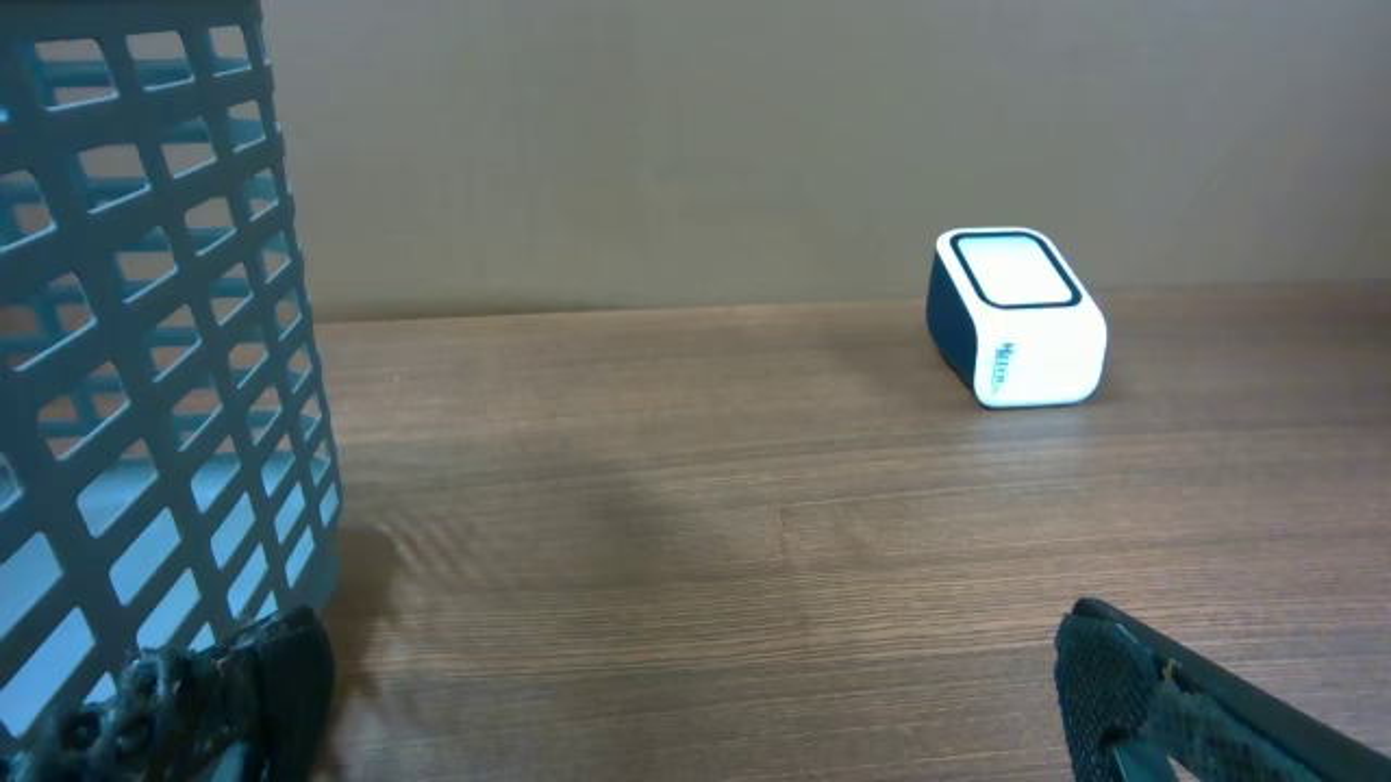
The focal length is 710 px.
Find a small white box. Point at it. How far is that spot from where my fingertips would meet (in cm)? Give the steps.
Where the fingertips would meet: at (693, 642), depth ~ 9.5 cm
Small white box: at (1016, 324), depth ~ 45.0 cm
Ahead = object depth - fingertip depth = 45.0 - 9.5 = 35.5 cm
Right of the fingertips ~ 20.3 cm
Down from the fingertips ~ -7.7 cm
Total distance = sqrt(ahead**2 + right**2 + down**2) = sqrt(35.5**2 + 20.3**2 + (-7.7)**2) = 41.6 cm
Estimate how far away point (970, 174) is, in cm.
59.5
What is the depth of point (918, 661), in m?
0.297
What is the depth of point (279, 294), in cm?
26.7
